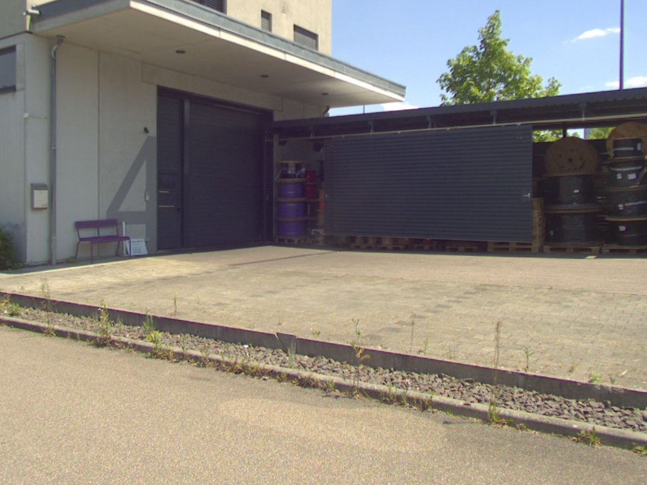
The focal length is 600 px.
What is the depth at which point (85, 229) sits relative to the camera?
1284 cm

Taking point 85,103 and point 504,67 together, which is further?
point 504,67

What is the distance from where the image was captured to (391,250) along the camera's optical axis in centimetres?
1667

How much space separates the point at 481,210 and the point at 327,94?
249 inches

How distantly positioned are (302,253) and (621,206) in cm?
750

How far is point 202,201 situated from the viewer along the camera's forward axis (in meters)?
16.8

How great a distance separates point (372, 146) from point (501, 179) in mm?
3512

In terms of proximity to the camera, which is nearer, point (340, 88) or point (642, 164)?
point (642, 164)

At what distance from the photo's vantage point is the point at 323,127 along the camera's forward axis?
18.3 meters

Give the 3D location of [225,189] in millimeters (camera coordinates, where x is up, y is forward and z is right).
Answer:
(1549, 17610, -2935)

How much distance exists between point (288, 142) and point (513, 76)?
9327 mm

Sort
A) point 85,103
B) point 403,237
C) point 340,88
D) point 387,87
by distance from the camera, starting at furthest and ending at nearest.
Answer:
point 387,87 > point 340,88 > point 403,237 > point 85,103

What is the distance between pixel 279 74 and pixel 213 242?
513cm

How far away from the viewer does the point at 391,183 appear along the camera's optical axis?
16.3m

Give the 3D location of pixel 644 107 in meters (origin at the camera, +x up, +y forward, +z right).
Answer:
(3.19, 15.05, 7.66)

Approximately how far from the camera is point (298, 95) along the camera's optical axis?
746 inches

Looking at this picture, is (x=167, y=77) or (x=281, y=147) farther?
(x=281, y=147)

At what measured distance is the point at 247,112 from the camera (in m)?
18.3

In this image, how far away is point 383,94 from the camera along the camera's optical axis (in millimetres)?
19062

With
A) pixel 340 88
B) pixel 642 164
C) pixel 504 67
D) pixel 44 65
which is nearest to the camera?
pixel 44 65

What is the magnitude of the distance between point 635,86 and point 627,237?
3.25 m

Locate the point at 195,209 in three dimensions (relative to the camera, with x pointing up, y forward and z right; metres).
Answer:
(0.92, 16.64, -3.64)

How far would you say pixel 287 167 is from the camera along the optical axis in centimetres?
1853
